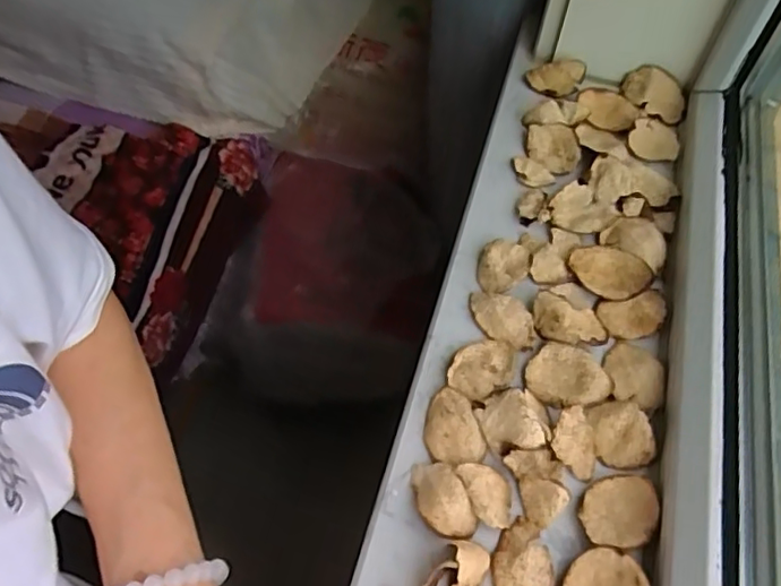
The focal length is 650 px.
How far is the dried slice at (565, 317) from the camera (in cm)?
44.0
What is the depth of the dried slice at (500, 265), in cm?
46.8
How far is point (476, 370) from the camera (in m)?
0.42
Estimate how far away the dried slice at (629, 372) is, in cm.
42.4
